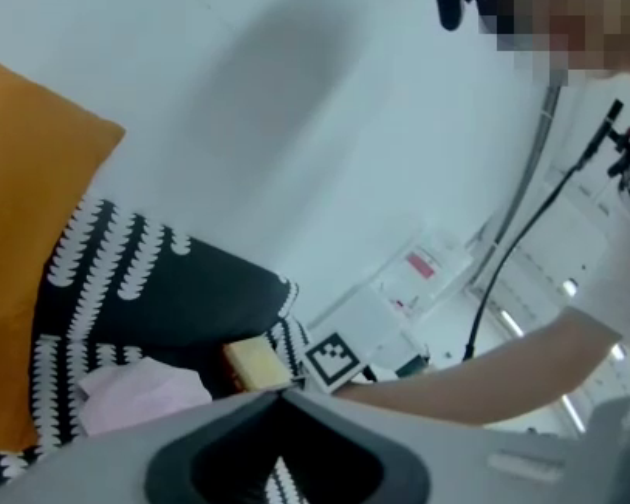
Prompt: In three-dimensional space, how far apart are the spot at 406,215 and the seat at 152,288?
(A) 26 inches
(B) 41 inches
Response: B

Prompt: In three-dimensional space, how far apart are the spot at 119,158 and the spot at 344,348?
(A) 40 inches
(B) 19 inches
Response: B

Prompt: In three-dimensional space, how far apart are the spot at 372,107 and the spot at 460,269?
(A) 46 inches
(B) 184 inches
(C) 23 inches
(D) 92 inches
Response: A

